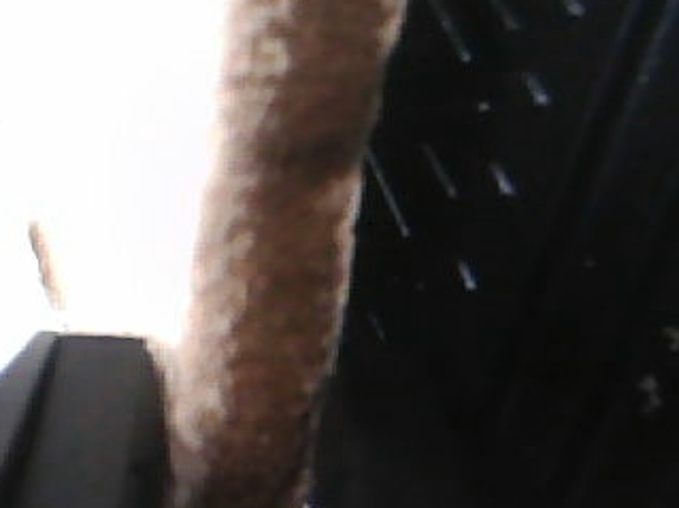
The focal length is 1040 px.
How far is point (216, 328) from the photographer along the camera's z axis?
0.092m

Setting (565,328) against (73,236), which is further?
(73,236)

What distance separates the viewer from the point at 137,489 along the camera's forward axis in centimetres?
8.9

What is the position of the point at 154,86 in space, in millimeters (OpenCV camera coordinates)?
(-27, -24, 148)

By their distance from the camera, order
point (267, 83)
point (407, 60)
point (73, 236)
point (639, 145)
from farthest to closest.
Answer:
point (73, 236), point (407, 60), point (639, 145), point (267, 83)

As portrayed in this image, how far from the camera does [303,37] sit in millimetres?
82

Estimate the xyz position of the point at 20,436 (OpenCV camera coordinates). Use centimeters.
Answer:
(-2.8, 1.6, 9.0)

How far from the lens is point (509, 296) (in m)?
0.134

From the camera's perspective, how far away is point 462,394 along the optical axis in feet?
0.463

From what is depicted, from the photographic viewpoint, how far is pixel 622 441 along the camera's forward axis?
124mm

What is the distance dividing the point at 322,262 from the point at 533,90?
50mm

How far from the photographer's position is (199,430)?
9.7 centimetres

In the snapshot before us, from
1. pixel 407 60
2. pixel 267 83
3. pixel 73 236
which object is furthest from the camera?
pixel 73 236

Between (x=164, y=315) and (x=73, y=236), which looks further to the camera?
(x=73, y=236)

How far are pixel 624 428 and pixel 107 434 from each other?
0.199ft

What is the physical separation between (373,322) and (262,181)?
0.072 metres

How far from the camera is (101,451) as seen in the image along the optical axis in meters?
0.093

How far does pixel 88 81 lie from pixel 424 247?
0.269 feet

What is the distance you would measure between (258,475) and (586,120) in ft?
0.186

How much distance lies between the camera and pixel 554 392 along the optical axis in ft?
0.427

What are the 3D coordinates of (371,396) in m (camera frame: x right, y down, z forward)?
(0.003, 0.014, 0.105)
